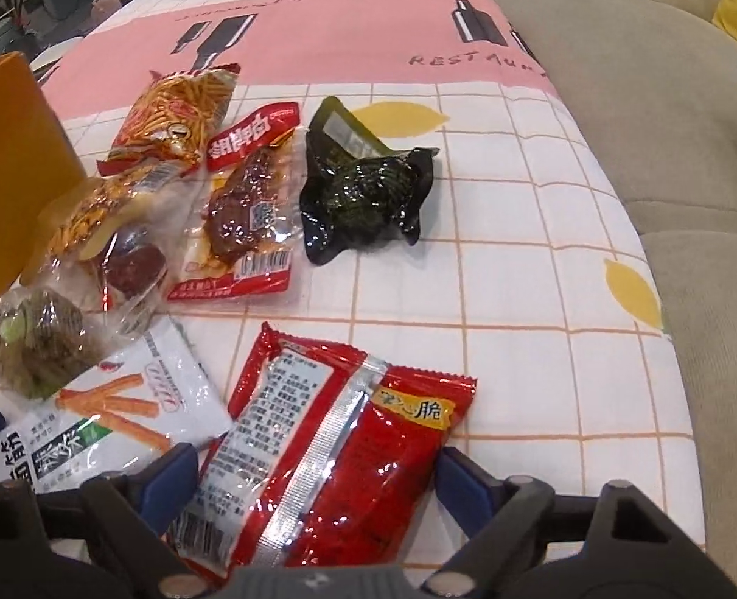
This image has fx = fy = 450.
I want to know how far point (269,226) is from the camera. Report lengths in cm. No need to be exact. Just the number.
21
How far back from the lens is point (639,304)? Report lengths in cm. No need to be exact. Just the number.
20
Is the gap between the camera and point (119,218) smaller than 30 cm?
yep
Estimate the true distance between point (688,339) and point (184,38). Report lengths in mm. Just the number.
536
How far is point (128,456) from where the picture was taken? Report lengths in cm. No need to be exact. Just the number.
15
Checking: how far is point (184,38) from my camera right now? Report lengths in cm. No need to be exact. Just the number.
43
